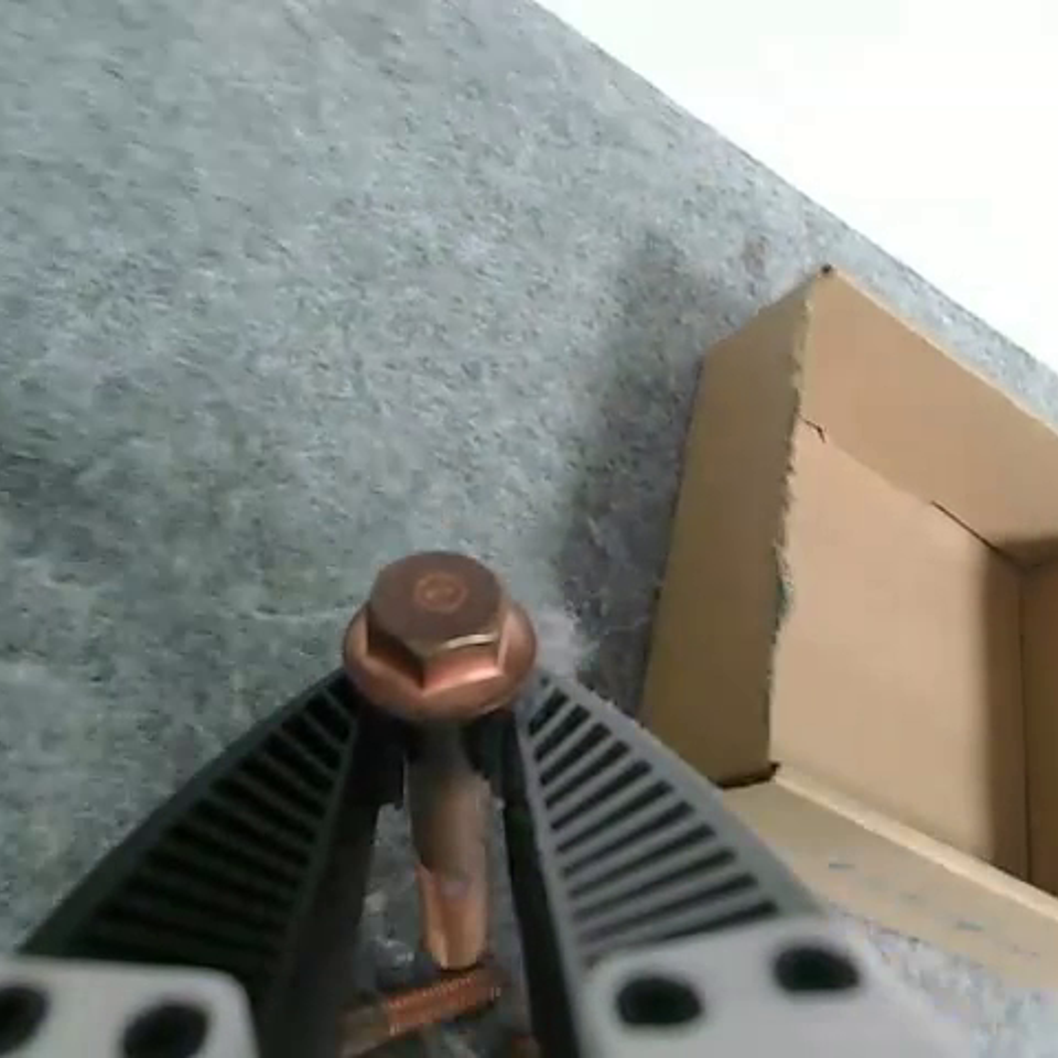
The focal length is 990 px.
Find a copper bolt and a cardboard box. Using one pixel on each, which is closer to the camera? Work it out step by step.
Copper bolt: pixel (411, 1012), depth ≈ 19.1 cm
Cardboard box: pixel (913, 649), depth ≈ 31.0 cm
Depths: 19.1 < 31.0
Answer: copper bolt
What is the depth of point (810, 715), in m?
0.28
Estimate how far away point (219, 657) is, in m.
0.20
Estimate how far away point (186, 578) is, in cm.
20.6
